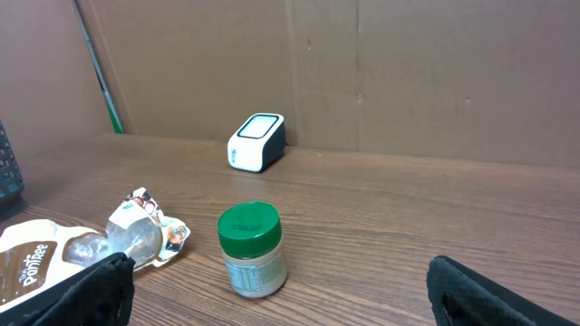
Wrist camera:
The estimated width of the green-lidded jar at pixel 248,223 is 62 mm.
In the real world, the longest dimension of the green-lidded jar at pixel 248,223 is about 101 mm.
